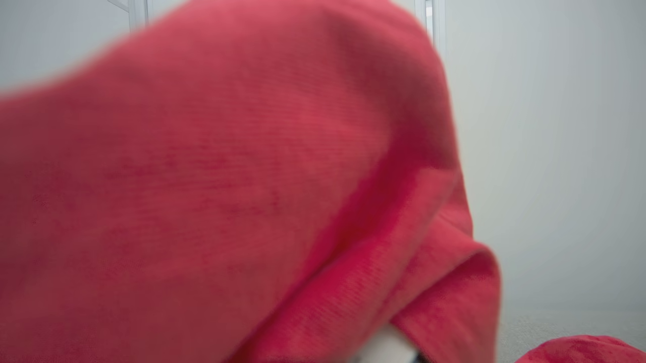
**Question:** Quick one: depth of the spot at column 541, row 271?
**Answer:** 73.9 cm

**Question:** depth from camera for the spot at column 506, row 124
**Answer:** 72.5 cm

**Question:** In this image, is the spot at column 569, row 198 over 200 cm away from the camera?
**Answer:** No

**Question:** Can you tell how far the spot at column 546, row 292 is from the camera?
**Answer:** 74.1 cm

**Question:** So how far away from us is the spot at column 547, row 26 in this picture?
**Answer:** 66.6 cm

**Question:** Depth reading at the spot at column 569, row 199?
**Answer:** 70.2 cm

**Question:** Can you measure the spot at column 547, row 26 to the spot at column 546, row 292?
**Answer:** 80.4 cm

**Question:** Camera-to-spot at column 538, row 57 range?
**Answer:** 68.2 cm

